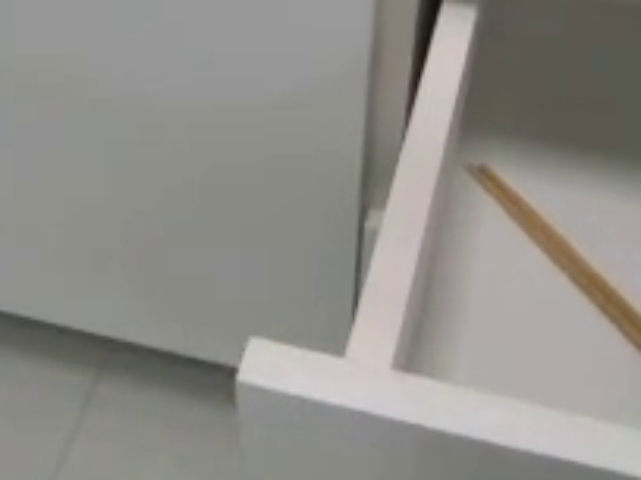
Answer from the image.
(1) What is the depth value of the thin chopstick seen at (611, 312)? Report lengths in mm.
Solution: 562 millimeters
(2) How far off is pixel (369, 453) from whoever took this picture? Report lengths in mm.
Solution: 351 millimeters
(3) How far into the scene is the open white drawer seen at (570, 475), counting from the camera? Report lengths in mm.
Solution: 327 millimeters
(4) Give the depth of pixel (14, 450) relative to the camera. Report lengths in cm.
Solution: 90.0 centimeters
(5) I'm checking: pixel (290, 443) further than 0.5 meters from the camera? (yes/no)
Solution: no
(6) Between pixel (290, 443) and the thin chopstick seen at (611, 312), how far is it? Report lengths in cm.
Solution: 26.5 centimeters
